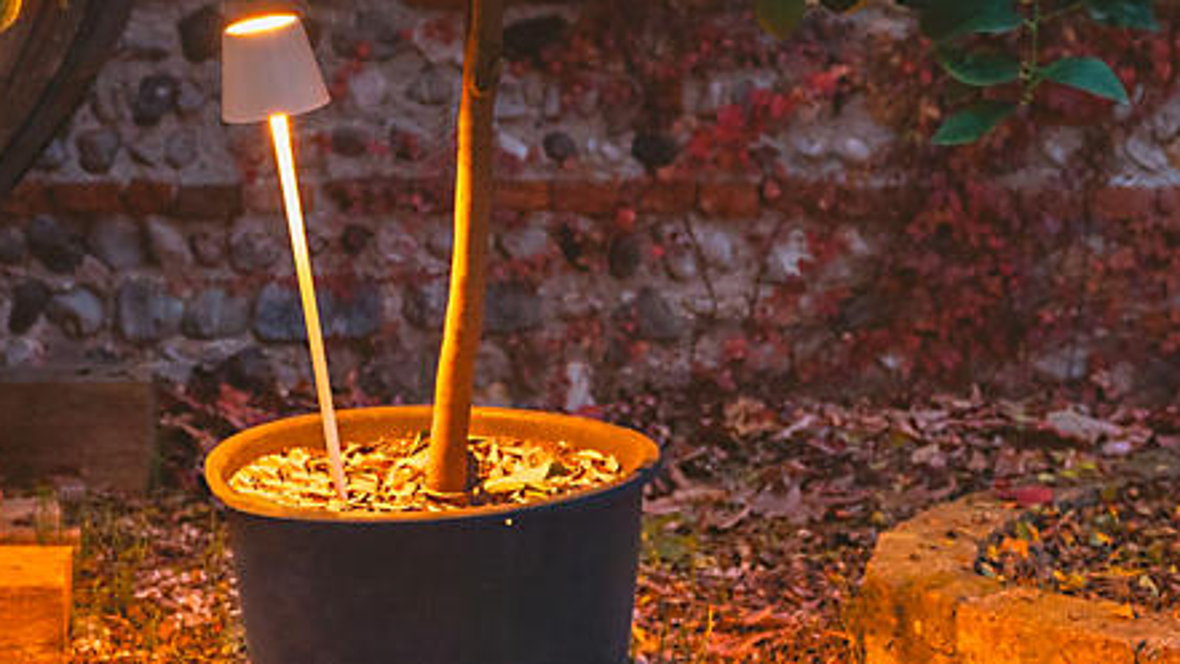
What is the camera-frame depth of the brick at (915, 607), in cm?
302.1
